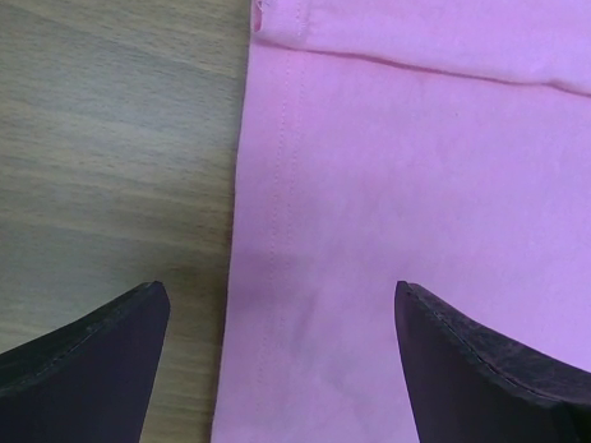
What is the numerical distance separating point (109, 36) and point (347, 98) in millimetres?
90

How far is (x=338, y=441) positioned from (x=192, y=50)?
0.168m

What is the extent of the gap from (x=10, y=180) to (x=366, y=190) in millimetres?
133

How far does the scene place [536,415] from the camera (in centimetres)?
6.1

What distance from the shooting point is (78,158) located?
183mm

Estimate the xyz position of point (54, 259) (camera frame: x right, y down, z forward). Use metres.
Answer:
(-0.090, 0.014, 0.185)

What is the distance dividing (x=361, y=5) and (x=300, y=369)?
14.5 centimetres

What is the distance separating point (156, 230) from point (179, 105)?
47 mm

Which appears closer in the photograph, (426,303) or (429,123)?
(426,303)

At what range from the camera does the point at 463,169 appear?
20.5 cm

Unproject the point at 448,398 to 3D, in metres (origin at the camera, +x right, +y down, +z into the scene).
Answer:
(0.030, 0.035, 0.097)

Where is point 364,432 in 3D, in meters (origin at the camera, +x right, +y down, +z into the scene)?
(0.030, 0.090, 0.210)

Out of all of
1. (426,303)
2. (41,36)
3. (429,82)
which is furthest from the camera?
(429,82)

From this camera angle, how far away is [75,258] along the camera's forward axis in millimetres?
186

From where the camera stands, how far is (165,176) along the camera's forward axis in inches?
7.42

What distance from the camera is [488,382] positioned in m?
0.077

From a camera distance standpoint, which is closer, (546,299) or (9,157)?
(9,157)

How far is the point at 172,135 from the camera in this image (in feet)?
0.615

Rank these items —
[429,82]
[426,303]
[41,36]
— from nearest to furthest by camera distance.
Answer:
[426,303]
[41,36]
[429,82]

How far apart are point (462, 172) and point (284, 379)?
0.112 metres

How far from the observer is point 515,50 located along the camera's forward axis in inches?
7.95

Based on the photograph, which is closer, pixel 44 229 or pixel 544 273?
pixel 44 229

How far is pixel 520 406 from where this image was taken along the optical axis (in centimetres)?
6.6
